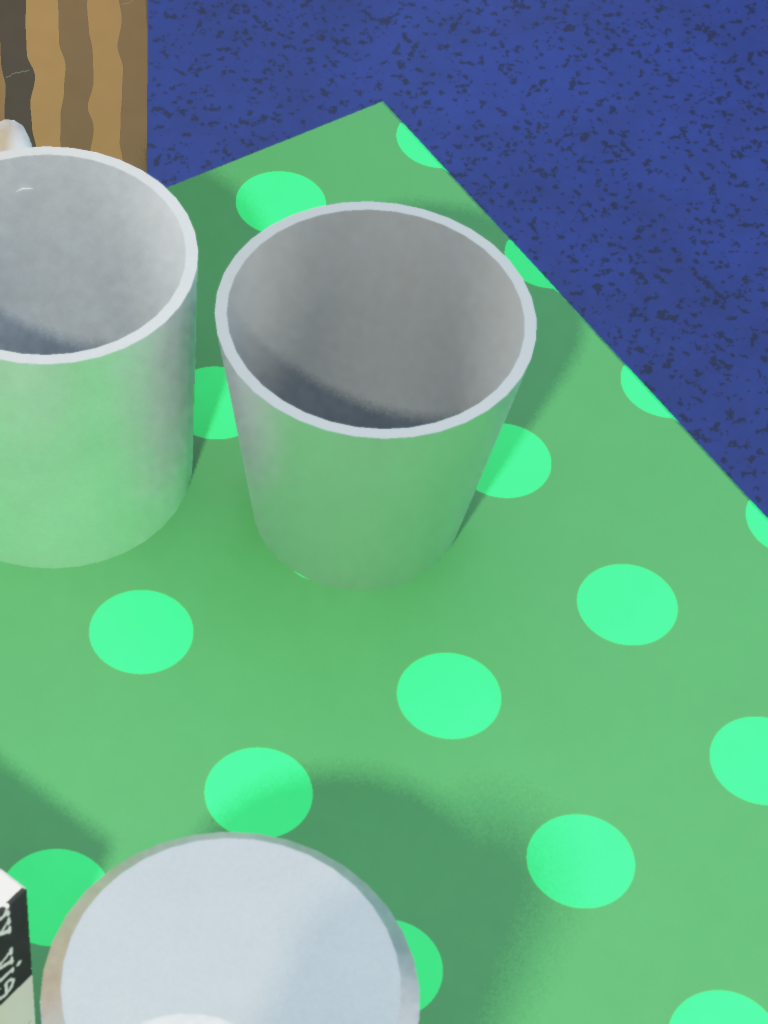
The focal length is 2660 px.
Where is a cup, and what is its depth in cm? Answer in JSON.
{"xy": [369, 359], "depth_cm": 73.3}
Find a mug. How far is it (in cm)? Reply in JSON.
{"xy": [107, 403], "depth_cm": 66.9}
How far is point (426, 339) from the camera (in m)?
0.723
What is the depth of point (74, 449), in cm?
67.8
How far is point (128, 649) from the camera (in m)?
0.700
